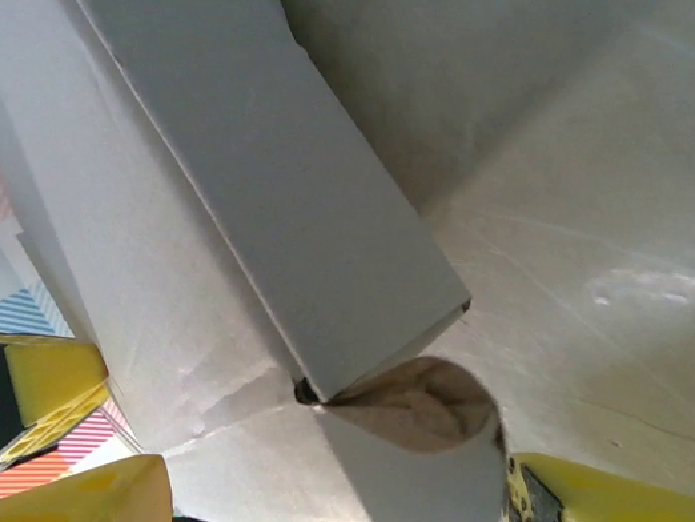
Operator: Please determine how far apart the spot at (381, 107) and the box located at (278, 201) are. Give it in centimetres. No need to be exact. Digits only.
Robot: 3
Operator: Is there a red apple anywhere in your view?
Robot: No, there is no red apple in view.
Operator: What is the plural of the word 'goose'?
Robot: Geese
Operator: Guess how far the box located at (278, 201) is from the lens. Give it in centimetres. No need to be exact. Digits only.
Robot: 8
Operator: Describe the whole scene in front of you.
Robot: A pale cardboard structure with folded panels fills much of the view, and a rounded piece with a brown surface sits near its lower corner. Yellow gripper parts reach in from the bottom and left edges. A pale, scuffed surface lies to the right, and colourful striped patterns peek out on the left.
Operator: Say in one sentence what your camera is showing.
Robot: A grey-white cardboard box with an open flap is seen up close, with yellow gripper fingers at the edges of the view.
